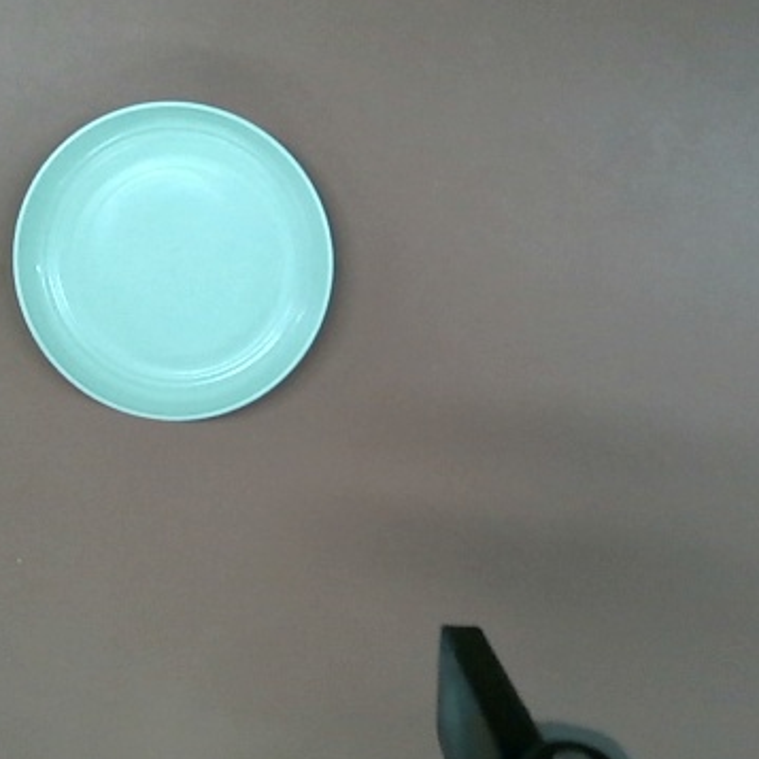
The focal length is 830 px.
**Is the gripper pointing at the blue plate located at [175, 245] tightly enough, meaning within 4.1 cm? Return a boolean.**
false

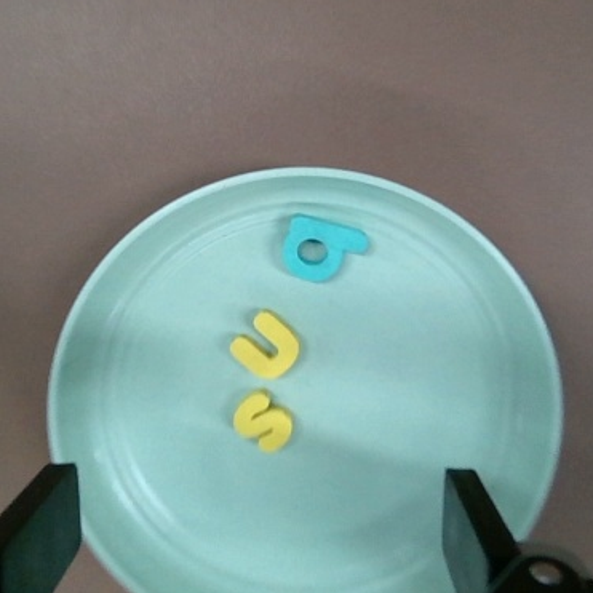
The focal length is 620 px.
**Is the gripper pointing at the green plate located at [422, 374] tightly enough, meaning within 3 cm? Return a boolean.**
false

